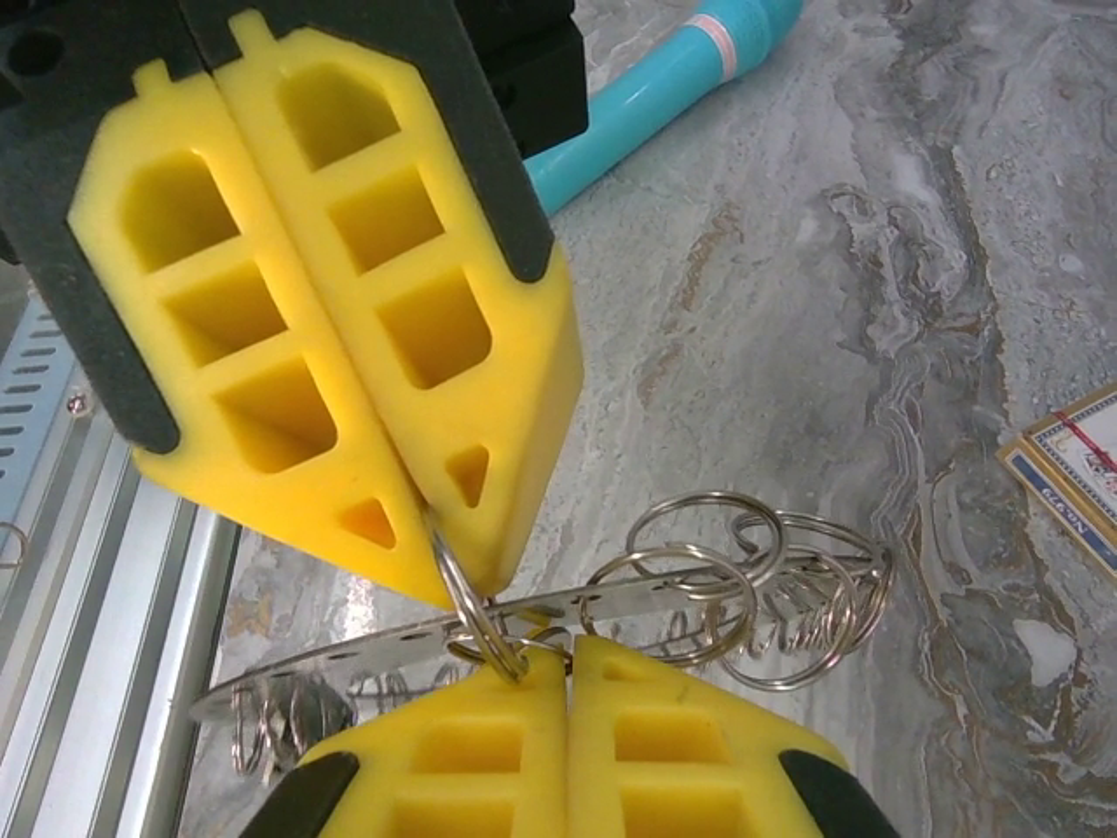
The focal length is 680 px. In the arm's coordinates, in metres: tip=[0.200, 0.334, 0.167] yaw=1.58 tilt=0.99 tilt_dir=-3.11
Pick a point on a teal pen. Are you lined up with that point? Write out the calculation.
Teal pen: pixel (646, 105)
Spot straight below the gripper: (590, 769)
Gap right in the picture ≈ 0.040 m
Gap up in the picture ≈ 0.296 m
Picture right, in the arm's axes = (cos(yaw), sin(yaw)) = (cos(1.58), sin(1.58)) = (-0.009, 1.000)
Picture up, in the arm's axes = (-sin(yaw), cos(yaw)) = (-1.000, -0.009)
Move = gap right × picture right + gap up × picture up = 0.040 × (-0.009, 1.000) + 0.296 × (-1.000, -0.009) = (-0.296, 0.037) m
Goal = tip + move = (0.200, 0.334) + (-0.296, 0.037) = (-0.096, 0.371) m
Distance to move = √((-0.296)² + 0.037²) = 0.298 m
Lined up (within 0.02 m)? 0.298 ≥ 0.02, so no
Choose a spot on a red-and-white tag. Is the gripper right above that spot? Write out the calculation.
Red-and-white tag: pixel (1074, 473)
Spot straight below the gripper: (590, 769)
Gap right in the picture ≈ 0.173 m
Gap up in the picture ≈ 0.086 m
Picture right, in the arm's axes = (cos(yaw), sin(yaw)) = (cos(1.58), sin(1.58)) = (-0.009, 1.000)
Picture up, in the arm's axes = (-sin(yaw), cos(yaw)) = (-1.000, -0.009)
Move = gap right × picture right + gap up × picture up = 0.173 × (-0.009, 1.000) + 0.086 × (-1.000, -0.009) = (-0.088, 0.172) m
Goal = tip + move = (0.200, 0.334) + (-0.088, 0.172) = (0.112, 0.506) m
Distance to move = √((-0.088)² + 0.172²) = 0.193 m
Lined up (within 0.02 m)? 0.193 ≥ 0.02, so no
